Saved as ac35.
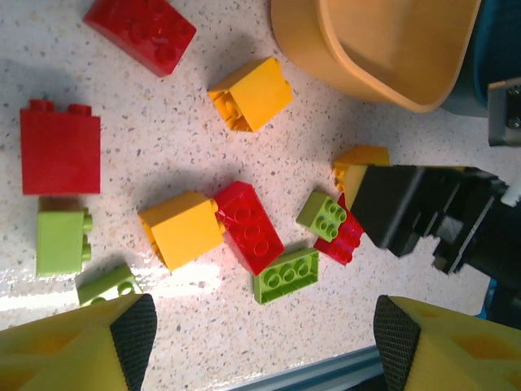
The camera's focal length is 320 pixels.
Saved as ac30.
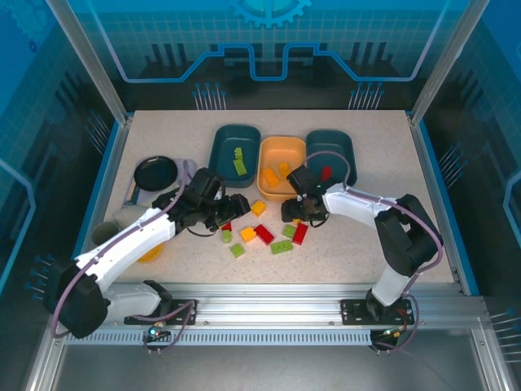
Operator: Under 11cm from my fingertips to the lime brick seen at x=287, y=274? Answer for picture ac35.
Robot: No.
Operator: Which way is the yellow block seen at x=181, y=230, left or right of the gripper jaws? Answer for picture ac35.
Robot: Left.
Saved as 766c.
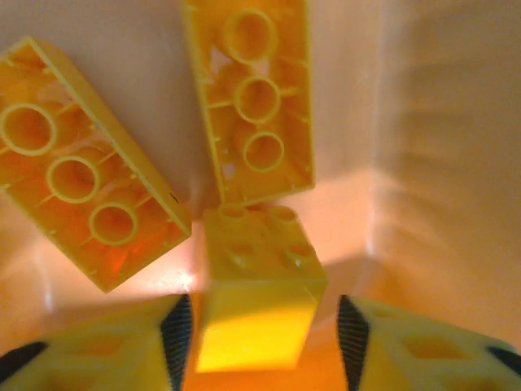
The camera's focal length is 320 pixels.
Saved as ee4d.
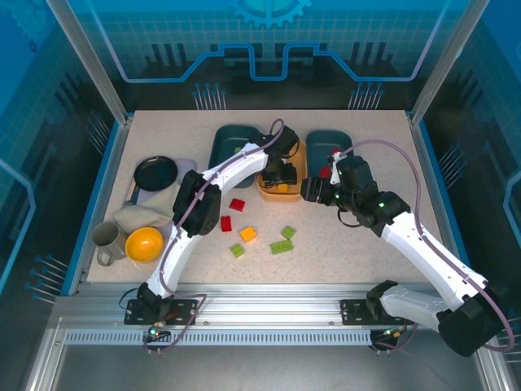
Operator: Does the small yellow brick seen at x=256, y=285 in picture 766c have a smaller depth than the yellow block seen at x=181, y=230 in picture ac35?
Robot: Yes.
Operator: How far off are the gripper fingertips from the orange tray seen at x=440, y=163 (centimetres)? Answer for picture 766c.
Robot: 8cm.
